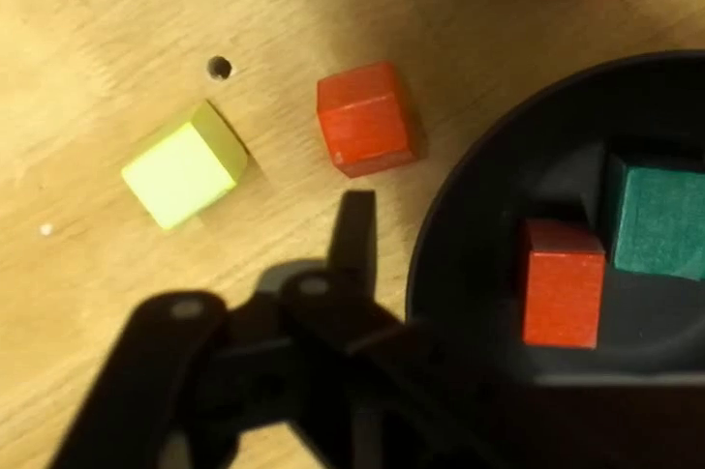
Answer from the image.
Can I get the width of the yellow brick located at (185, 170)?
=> 4.2 cm
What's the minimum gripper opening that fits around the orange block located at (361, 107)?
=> 3.0 cm
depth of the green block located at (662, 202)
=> 24.5 cm
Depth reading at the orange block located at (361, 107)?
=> 24.4 cm
